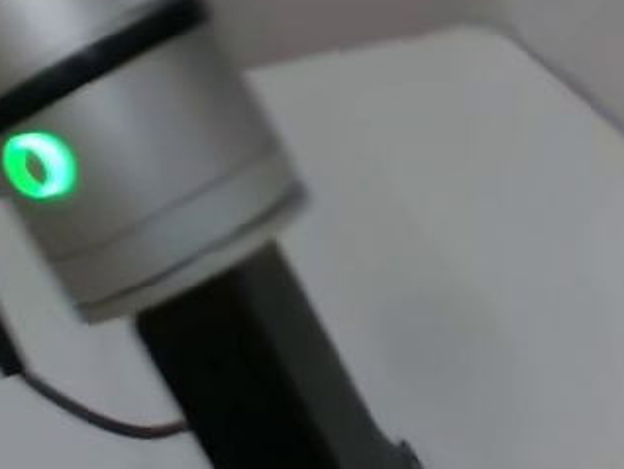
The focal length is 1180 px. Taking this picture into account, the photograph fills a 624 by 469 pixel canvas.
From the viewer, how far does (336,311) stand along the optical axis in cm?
57.1

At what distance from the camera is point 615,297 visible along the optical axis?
58.6 centimetres

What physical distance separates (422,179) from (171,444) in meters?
0.225

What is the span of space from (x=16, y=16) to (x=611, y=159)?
0.496 meters

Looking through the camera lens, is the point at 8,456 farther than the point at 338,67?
No

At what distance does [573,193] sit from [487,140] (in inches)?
2.52

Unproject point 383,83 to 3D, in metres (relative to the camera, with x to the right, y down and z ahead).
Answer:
(0.044, -0.094, 0.742)

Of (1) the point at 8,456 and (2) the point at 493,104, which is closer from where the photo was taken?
(1) the point at 8,456

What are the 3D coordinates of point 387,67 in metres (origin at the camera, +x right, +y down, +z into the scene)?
(0.047, -0.105, 0.759)

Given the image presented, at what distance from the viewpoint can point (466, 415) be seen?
522 millimetres

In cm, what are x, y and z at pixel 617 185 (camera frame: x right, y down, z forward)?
(16.4, -2.6, 65.9)

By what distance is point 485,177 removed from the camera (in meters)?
0.662

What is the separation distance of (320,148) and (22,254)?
182mm

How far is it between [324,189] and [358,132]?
0.200 ft

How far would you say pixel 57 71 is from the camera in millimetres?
241

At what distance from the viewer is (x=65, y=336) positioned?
562mm

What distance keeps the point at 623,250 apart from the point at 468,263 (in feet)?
0.261

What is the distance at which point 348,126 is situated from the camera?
27.55 inches

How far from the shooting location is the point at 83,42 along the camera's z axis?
9.49 inches

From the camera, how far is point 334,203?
63.9 centimetres
